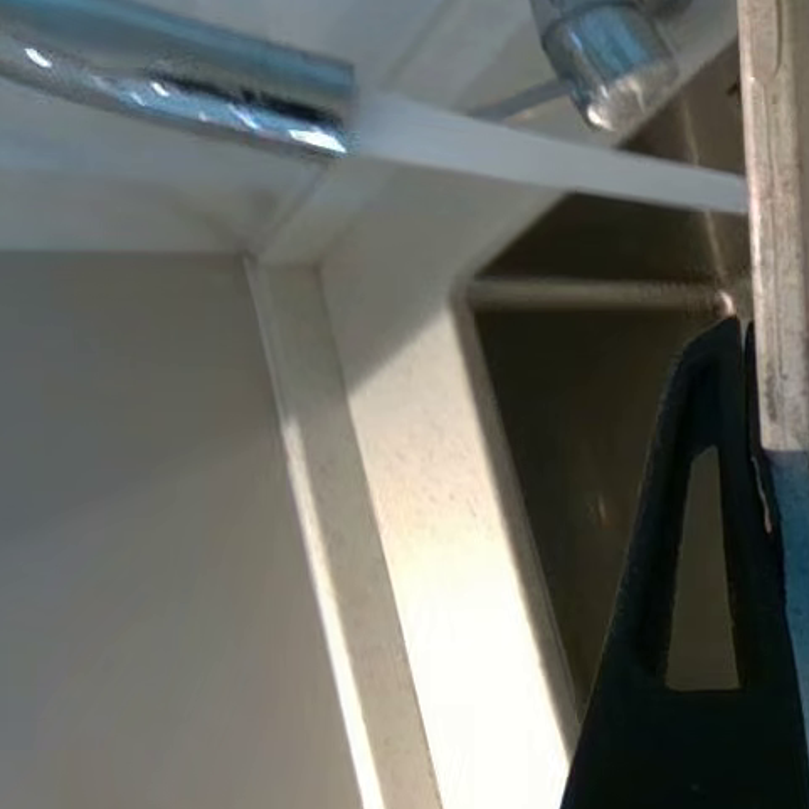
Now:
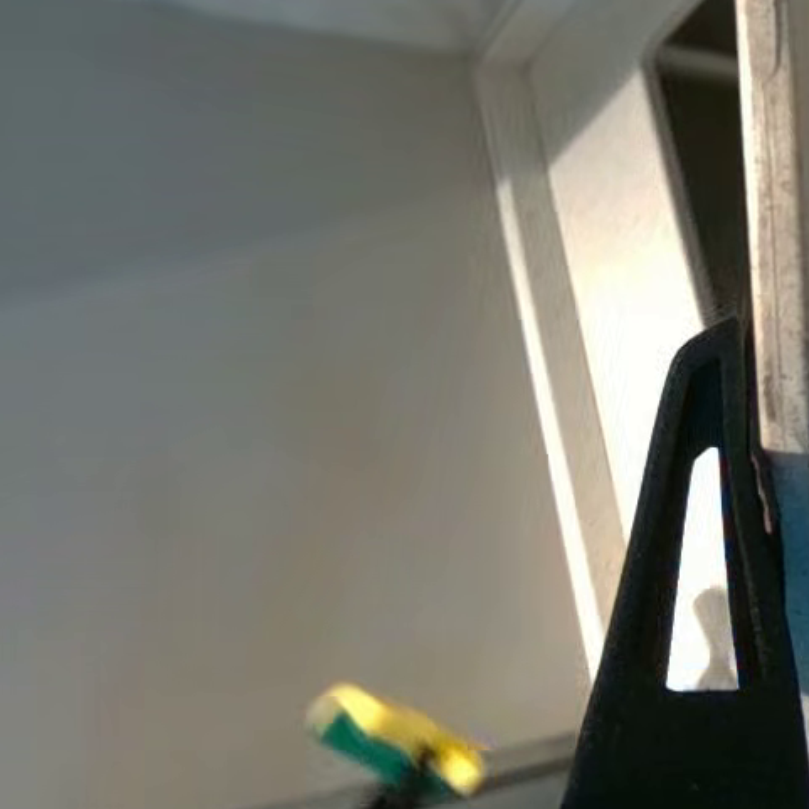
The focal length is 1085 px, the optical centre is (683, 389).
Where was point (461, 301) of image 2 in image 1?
[239, 589]
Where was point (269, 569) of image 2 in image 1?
out of view
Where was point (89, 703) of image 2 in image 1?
out of view
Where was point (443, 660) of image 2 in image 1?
out of view
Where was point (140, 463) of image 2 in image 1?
out of view
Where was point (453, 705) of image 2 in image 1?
out of view
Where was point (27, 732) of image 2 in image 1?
out of view
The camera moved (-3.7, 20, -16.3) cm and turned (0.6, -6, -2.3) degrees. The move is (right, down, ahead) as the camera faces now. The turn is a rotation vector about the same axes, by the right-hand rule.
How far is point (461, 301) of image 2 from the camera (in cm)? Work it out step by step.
Same point in image 1: (239, 589)
Lens distortion: small
With the camera's turn undone = (239, 589) rotated by (-0.6, 6, 2.3) degrees = (358, 578)
Disparity in y = 578 - 301 = 277 px
Pixels from centre = 578 - 389 = 189 px
Depth = (focal length * move down - pixels from centre * move ahead) / disparity = (1085 * 20 - 189 * (-16.3)) / 277 = (21700 - (-3080.7)) / 277 = 24780.7 / 277 = 89.5 cm
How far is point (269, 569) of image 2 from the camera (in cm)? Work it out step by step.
Same point in image 1: out of view, so can't triangulate
Depth: about 74.4 cm
